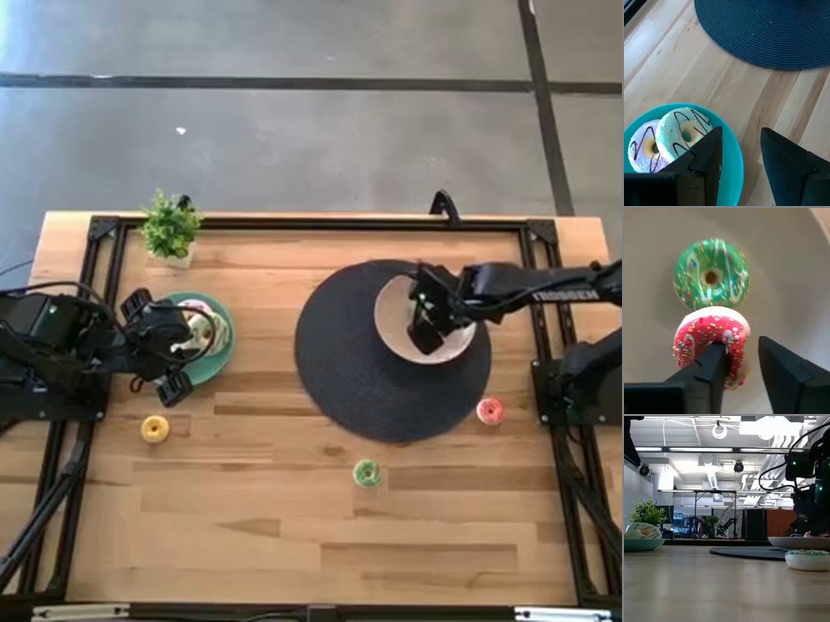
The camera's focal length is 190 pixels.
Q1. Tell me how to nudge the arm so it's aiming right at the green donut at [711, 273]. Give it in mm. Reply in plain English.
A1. I'd say 20 mm left and 37 mm up.

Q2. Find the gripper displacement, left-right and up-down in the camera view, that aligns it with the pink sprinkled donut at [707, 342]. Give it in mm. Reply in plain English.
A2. That's 21 mm left and 8 mm up.

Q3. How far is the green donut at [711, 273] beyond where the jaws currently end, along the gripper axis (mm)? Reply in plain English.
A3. Approximately 21 mm.

